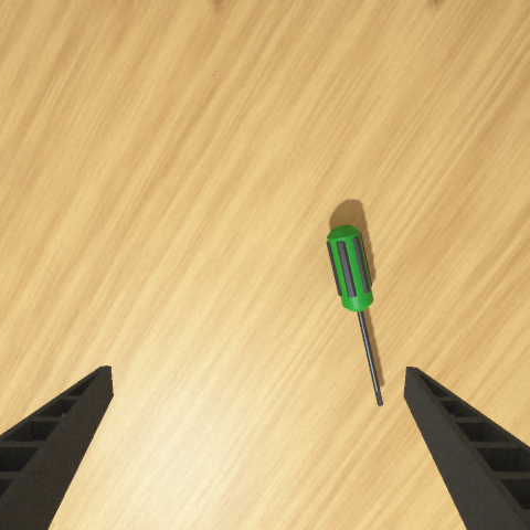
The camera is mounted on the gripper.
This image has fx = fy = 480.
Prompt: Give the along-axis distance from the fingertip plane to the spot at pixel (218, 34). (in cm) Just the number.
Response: 12.8

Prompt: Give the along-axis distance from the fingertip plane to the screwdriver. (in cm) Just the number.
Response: 11.0

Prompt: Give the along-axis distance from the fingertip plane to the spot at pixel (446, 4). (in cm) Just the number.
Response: 13.0

